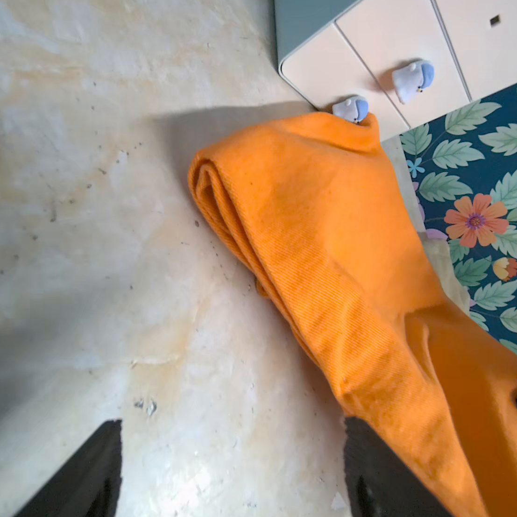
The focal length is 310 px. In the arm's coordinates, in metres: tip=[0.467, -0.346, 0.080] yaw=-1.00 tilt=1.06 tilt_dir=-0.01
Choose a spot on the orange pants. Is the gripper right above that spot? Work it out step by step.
Orange pants: at (330, 247)
Spot straight below the gripper: (146, 416)
Offset right in the image ≈ 0.078 m
Offset up in the image ≈ 0.082 m
Image right, in the arm's axes = (cos(yaw), sin(yaw)) = (cos(-1.00), sin(-1.00)) = (0.540, -0.841)
Image up, in the arm's axes = (-sin(yaw), cos(yaw)) = (0.841, 0.540)
Move = offset right × image right + offset up × image up = 0.078 × (0.540, -0.841) + 0.082 × (0.841, 0.540) = (0.111, -0.021) m
Target = tip + move = (0.467, -0.346) + (0.111, -0.021) = (0.578, -0.367) m
Distance to move = √(0.111² + (-0.021)²) = 0.113 m
Lined up (within 0.02 m)? 0.113 ≥ 0.02, so no
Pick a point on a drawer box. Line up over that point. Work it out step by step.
Drawer box: at (412, 33)
Spot straight below the gripper: (146, 416)
Offset right in the image ≈ 0.131 m
Offset up in the image ≈ 0.241 m
Image right, in the arm's axes = (cos(yaw), sin(yaw)) = (cos(-1.00), sin(-1.00)) = (0.540, -0.841)
Image up, in the arm's axes = (-sin(yaw), cos(yaw)) = (0.841, 0.540)
Move = offset right × image right + offset up × image up = 0.131 × (0.540, -0.841) + 0.241 × (0.841, 0.540) = (0.273, 0.020) m
Target = tip + move = (0.467, -0.346) + (0.273, 0.020) = (0.740, -0.326) m
Distance to move = √(0.273² + 0.020²) = 0.274 m
Lined up to begin with (within 0.02 m)? 0.274 ≥ 0.02, so no
